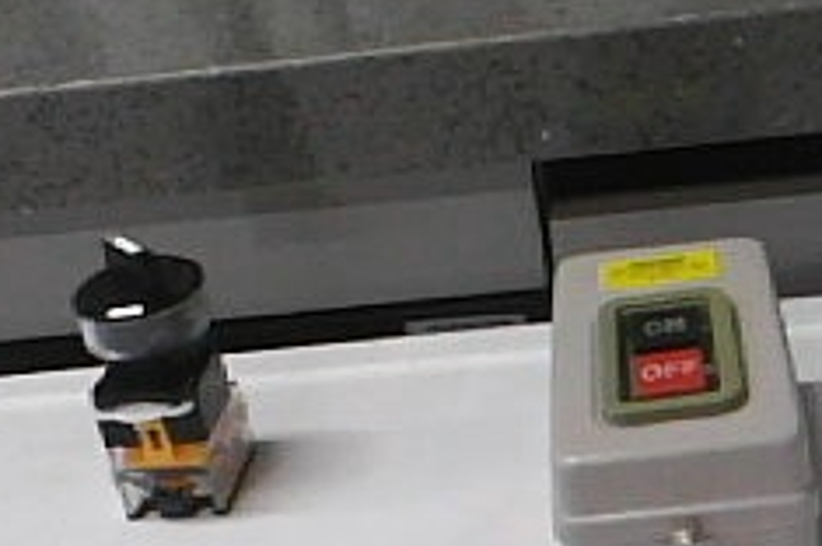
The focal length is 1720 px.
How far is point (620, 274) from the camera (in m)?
0.444
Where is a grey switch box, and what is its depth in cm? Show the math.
Position in the image: (683, 439)
Opposite edges: (549, 440), (811, 427)
Size in pixels = √((811 - 549)² + (440 - 427)²) = 262 px
Actual size ≈ 5.8 cm
Distance from the camera = focal length × actual size / size in pixels = 1720 × 5.8 / 262 = 38.1 cm
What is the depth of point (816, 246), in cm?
52.3
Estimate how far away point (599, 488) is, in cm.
37.6
